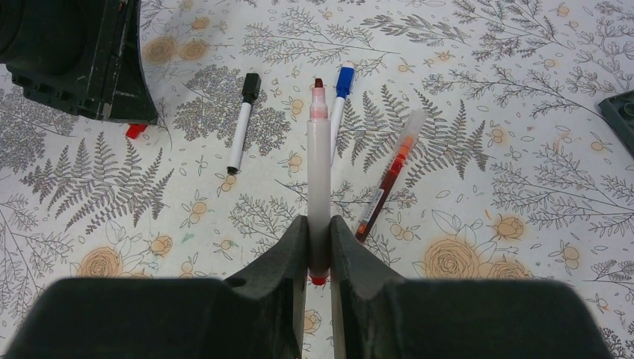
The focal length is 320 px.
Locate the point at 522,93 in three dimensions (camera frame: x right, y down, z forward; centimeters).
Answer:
(18.4, -8.1, 29.1)

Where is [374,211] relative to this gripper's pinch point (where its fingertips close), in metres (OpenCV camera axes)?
(0.044, 0.004, 0.111)

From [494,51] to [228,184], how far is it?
0.283 meters

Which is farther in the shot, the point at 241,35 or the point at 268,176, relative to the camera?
the point at 241,35

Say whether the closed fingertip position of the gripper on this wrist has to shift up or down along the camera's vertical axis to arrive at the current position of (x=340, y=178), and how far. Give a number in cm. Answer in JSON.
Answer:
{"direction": "up", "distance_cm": 2.2}

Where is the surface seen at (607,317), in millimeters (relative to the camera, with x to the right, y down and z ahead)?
(200, 93, 222)

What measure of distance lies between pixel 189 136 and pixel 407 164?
0.675 ft

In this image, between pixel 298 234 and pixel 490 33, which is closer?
pixel 298 234

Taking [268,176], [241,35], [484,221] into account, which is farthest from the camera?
[241,35]

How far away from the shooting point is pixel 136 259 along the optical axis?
0.273m

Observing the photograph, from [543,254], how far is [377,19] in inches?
10.63

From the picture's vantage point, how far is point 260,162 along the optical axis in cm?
29.3

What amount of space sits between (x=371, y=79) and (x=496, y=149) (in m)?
0.130

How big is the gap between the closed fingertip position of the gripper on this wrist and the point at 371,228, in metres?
0.121

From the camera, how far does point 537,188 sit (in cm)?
25.9

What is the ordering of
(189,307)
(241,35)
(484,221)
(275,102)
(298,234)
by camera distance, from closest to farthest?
(189,307) → (298,234) → (484,221) → (275,102) → (241,35)

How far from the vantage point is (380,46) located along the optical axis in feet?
1.070

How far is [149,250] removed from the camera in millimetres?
275

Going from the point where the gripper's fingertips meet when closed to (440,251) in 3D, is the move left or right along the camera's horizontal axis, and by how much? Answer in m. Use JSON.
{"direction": "right", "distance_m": 0.094}

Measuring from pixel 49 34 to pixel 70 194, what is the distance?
164 millimetres

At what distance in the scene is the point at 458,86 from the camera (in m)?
0.300

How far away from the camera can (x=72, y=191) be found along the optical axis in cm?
30.3

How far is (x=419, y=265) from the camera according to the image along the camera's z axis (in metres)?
0.248

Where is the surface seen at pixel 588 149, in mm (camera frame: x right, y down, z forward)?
(223, -28, 266)

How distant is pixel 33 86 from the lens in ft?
0.757

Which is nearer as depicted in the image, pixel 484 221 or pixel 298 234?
pixel 298 234

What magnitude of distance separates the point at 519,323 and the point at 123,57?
31.1cm
